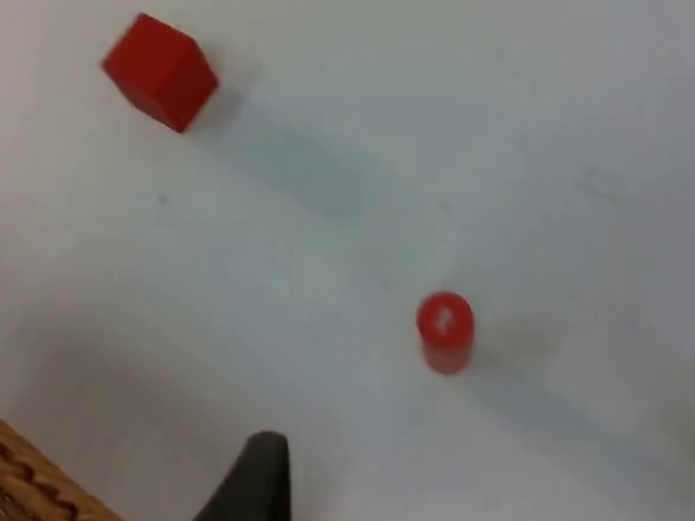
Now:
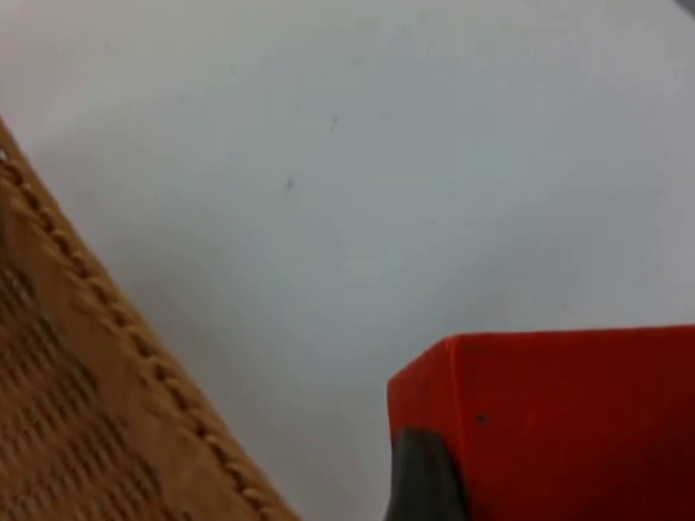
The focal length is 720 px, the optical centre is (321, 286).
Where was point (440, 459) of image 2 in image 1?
on the gripper
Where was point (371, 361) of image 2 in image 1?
[285, 327]
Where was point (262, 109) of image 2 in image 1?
[119, 136]
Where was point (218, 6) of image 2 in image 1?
[54, 60]
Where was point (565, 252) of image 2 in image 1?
[439, 152]
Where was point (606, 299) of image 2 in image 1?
[493, 181]
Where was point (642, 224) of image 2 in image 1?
[508, 94]
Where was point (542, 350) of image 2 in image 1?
moved
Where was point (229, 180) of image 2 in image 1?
[108, 213]
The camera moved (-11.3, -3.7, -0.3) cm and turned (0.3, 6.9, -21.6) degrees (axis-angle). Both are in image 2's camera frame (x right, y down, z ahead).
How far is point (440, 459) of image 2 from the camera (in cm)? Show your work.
Same point in image 1: it moves with the camera, so can't triangulate
Depth ≈ 10.2 cm
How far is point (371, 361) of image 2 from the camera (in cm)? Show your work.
Same point in image 1: (285, 327)
Lens distortion: small
With the camera's turn undone = (285, 327) rotated by (-0.3, -6.9, 21.6) degrees = (186, 299)
Shift in x = 186 - 371 = -185 px
Pixels from centre = 186 - 321 = -135 px
Depth = (focal length × move right - pixels from centre × move ahead) / shift = (720 × (-11.3) - (-135) × (-0.3)) / (-185) = (-8136 - 40.5) / (-185) = -8176.5 / (-185) = 44.2 cm
